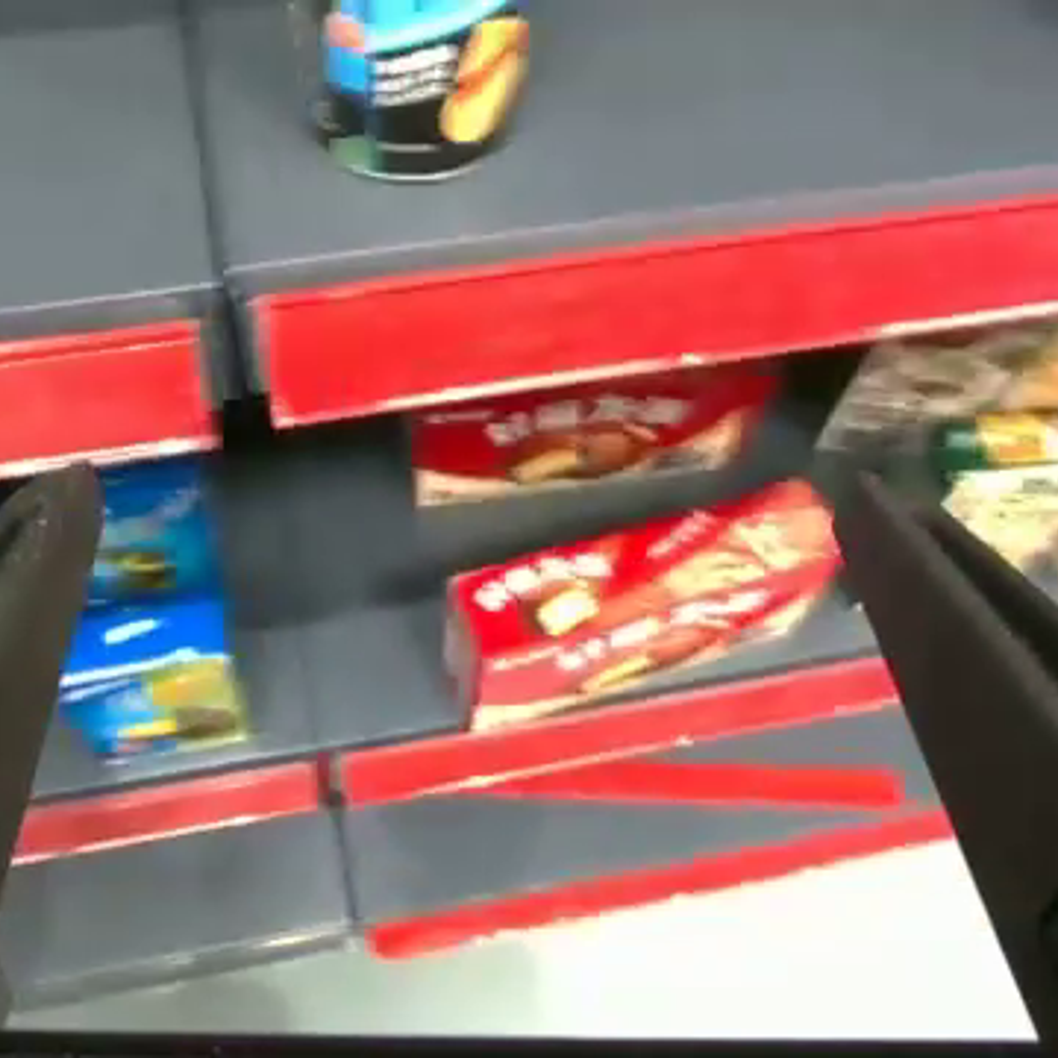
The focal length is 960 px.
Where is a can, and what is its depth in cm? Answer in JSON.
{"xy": [421, 60], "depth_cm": 26.8}
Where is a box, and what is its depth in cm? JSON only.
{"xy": [630, 603], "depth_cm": 58.1}
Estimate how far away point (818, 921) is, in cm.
110.6
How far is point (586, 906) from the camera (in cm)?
104.5
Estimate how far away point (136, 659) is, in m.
0.541
